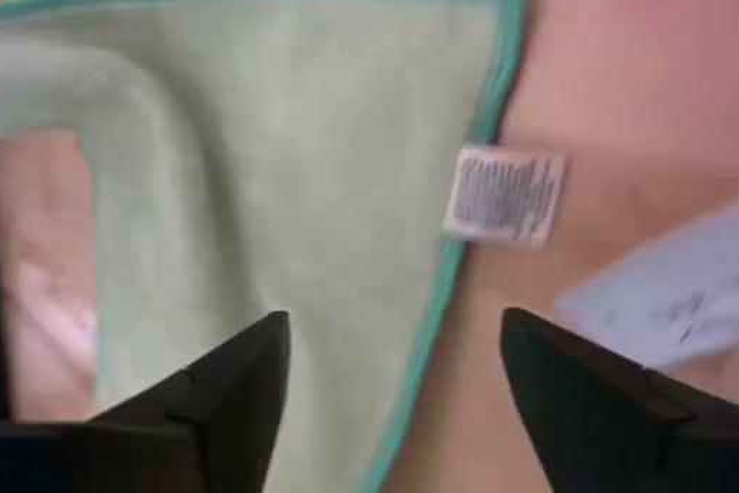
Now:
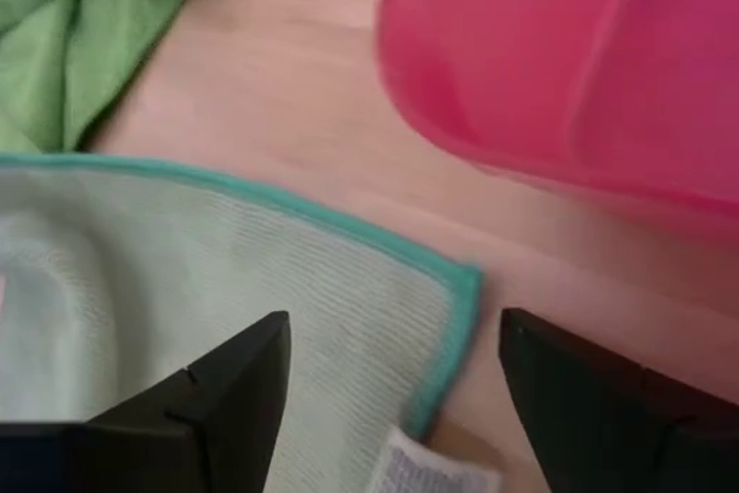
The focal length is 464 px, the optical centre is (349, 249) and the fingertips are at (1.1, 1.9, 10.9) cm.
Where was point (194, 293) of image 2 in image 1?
[257, 108]
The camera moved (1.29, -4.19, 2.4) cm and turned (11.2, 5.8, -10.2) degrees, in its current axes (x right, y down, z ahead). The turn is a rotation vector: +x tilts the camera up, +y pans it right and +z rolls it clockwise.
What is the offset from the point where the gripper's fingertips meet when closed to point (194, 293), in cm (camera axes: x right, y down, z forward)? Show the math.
Match in image 1: (257, 108)
Lens distortion: small
Corrected for the turn = (257, 108) rotated by (-11.2, -5.8, 10.2) degrees = (230, 183)
Disparity in y = 183 - 293 = -110 px
Pixels from centre = 183 - 249 = -66 px
Depth = (focal length × move down - pixels from centre × move ahead) / disparity = (464 × (-4.19) - (-66) × 2.4) / (-110) = (-1944.16 - (-158.4)) / (-110) = -1785.76 / (-110) = 16.2 cm
Right of the camera = (x - centre x) × depth / focal length = (194 - 349) × 16.2 / 464 = -5.4 cm
Down from the camera = (y - centre y) × depth / focal length = (293 - 249) × 16.2 / 464 = 1.5 cm
Offset = (right, down, depth) - fingertips = (-5.4, 1.5, 16.2) - (1.1, 1.9, 10.9) = (-6.5, -0.4, 5.3) cm
Is that point where the fingertips would close? no
